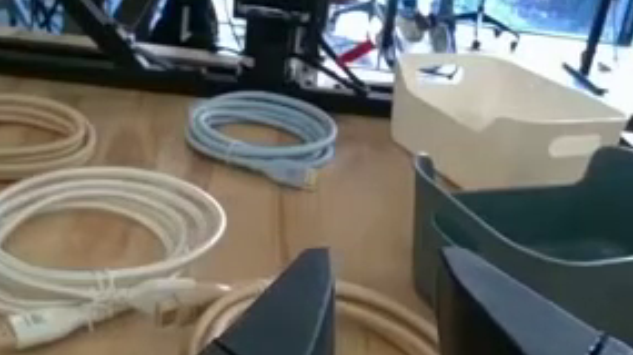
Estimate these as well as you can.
| true distance the spot at pixel 234,220 to the spot at pixel 345,276 (cm) | 9.5 |
| the spot at pixel 234,220 depth beyond the spot at pixel 189,278 (cm) | 7.7 |
| estimated depth of the spot at pixel 163,289 (cm) | 40.8 |
| camera proximity the spot at pixel 347,183 vs the spot at pixel 345,276 | spot at pixel 345,276 |
| the spot at pixel 189,278 distance from the spot at pixel 27,316 (cm) | 9.7 |
| the spot at pixel 352,165 range from camera (cm) | 63.5 |
| the spot at pixel 27,316 distance from lens (cm) | 36.4 |
